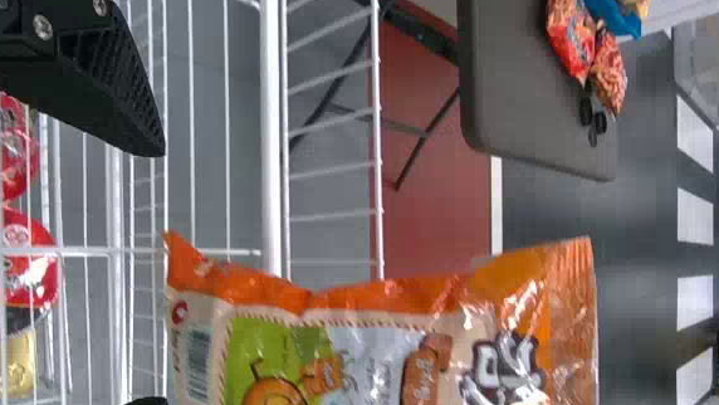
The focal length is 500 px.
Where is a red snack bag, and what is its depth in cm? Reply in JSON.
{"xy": [610, 77], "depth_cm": 115.9}
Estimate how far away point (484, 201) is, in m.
2.28
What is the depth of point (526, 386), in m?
0.18
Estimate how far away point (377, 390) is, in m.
0.20
